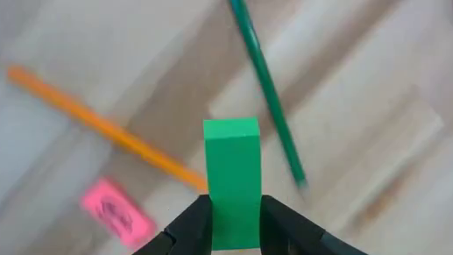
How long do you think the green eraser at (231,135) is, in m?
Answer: 0.048 m
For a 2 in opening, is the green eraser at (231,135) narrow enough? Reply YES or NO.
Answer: YES
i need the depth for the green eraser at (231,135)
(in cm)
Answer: 9.4 cm
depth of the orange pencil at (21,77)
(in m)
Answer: 0.164 m
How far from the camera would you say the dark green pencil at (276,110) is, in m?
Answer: 0.185 m
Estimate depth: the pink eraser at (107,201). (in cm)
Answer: 18.2 cm
